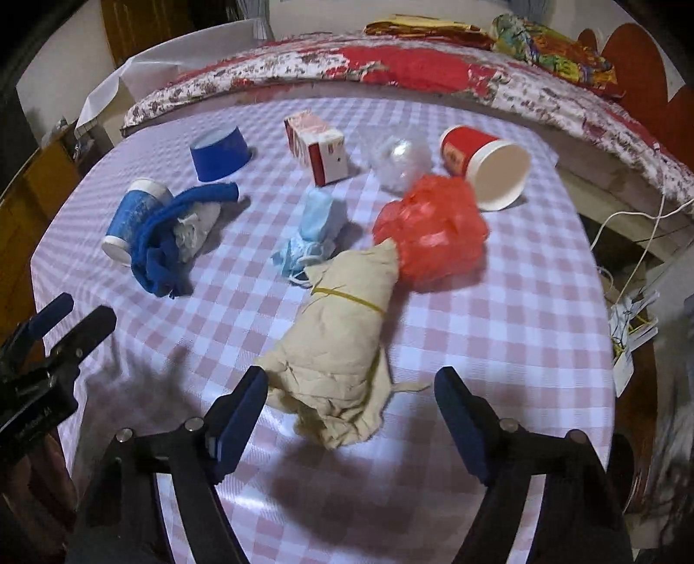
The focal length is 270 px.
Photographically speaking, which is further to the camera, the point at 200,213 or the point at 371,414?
the point at 200,213

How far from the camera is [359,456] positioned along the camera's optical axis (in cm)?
13.2

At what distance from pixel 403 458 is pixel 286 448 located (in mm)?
68

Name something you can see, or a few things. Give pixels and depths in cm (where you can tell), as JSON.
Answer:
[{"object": "light blue face mask", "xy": [312, 234], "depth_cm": 18.0}, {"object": "red paper cup", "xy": [485, 165], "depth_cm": 18.0}, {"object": "red plastic bag", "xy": [433, 229], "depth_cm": 15.0}, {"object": "blue tub", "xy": [218, 152], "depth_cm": 26.0}, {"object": "crumpled clear plastic wrap", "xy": [399, 160]}, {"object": "yellow rubber band", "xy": [347, 296]}]

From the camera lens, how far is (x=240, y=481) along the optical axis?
4.86 inches

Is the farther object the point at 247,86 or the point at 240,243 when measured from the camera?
the point at 247,86

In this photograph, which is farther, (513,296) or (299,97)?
(299,97)

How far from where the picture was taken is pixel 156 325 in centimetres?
18.3

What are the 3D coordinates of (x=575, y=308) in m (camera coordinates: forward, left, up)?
(0.157, -0.181, -0.007)

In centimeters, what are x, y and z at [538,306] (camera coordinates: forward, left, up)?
(16.5, -14.2, -0.6)

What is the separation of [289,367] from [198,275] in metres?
0.148

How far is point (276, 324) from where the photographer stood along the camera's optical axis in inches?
7.06

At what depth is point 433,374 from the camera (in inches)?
6.03

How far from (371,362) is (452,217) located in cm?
10.0

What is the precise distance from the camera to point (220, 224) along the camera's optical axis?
24.2 centimetres

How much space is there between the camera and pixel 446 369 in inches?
4.07

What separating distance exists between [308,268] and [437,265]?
0.283 ft

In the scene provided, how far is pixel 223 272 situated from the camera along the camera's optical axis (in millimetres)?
209
